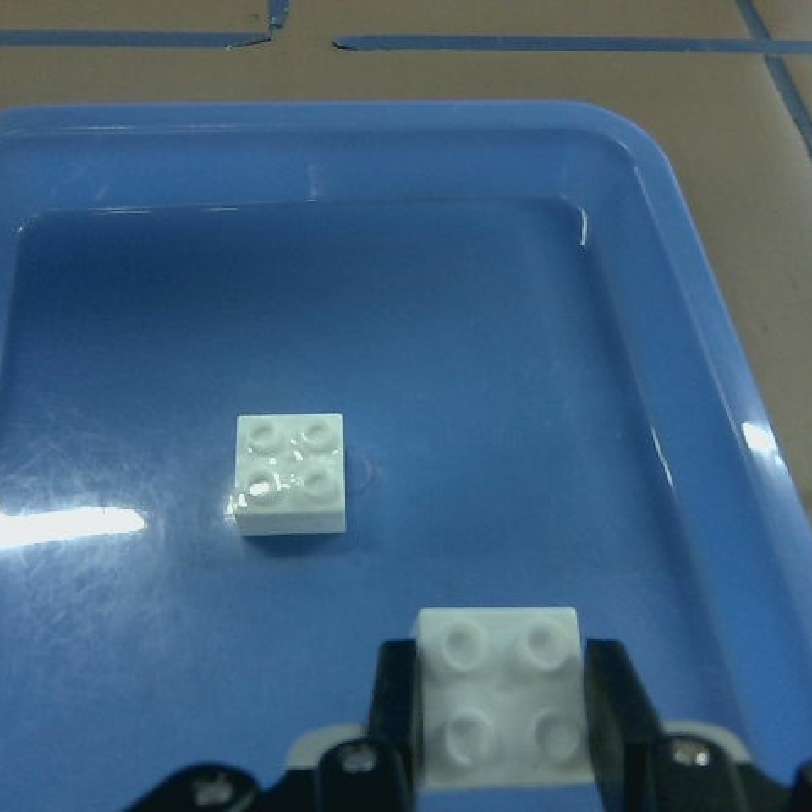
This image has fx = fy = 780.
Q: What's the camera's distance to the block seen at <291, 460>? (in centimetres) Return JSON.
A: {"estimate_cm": 23.3}
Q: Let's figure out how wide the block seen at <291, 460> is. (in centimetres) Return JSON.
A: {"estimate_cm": 3.2}
